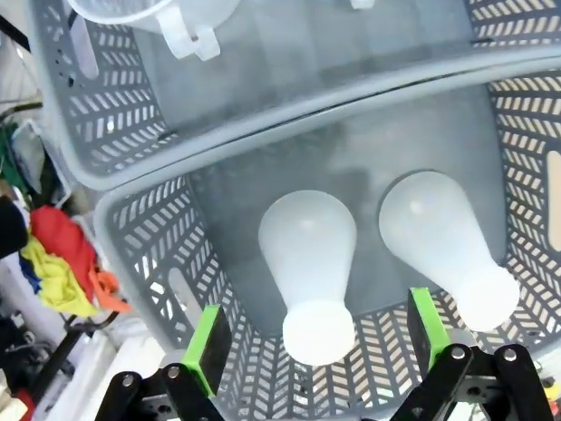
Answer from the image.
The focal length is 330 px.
* **3D dist point (169, 84) to the lower-centre flask at (306, 240) (inches):** 6.6
* **estimated 3D distance, point (541, 172) to point (466, 38) (inches):** 5.1
* **point (458, 91) ↔ point (430, 88) distance (inches):** 5.8
* **closer one (point (295, 308), point (169, 84)):** point (295, 308)
